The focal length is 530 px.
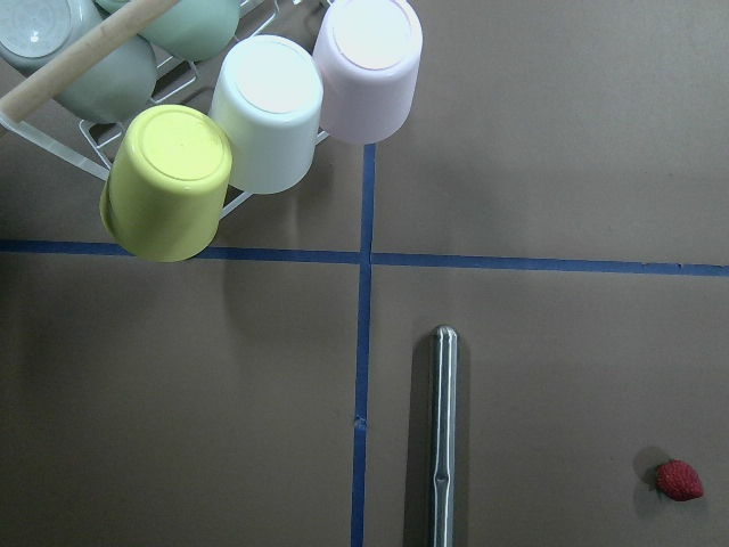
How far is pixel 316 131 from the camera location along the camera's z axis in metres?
0.327

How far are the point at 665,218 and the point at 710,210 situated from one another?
4.0cm

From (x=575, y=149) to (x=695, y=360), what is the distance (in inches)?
7.97

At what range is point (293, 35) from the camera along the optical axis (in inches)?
17.79

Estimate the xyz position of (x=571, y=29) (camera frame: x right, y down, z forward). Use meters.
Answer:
(0.179, -0.215, 0.459)

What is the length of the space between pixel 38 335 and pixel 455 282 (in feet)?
1.123

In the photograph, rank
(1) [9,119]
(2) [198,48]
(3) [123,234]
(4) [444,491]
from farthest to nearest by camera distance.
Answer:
(4) [444,491]
(2) [198,48]
(3) [123,234]
(1) [9,119]

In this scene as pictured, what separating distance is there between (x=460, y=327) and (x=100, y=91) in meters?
0.312

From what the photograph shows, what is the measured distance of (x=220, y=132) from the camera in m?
0.304

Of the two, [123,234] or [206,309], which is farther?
[206,309]

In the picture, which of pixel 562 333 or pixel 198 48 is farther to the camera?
pixel 562 333

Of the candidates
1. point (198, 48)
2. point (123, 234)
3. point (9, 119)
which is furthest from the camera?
point (198, 48)

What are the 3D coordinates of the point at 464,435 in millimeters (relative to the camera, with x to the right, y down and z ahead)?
(81, 129, 431)

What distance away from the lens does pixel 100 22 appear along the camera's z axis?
0.301m

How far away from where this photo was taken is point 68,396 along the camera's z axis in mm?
425

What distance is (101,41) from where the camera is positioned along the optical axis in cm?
27.5

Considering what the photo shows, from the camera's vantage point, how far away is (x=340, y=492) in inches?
16.74

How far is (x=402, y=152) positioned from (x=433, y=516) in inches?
11.59

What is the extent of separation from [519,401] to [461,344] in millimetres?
66

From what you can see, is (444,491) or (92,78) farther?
(444,491)

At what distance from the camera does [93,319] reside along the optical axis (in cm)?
43.0

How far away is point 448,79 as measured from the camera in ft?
1.487

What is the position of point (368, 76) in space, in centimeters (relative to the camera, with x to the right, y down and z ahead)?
(0.2, -11.3, 30.0)
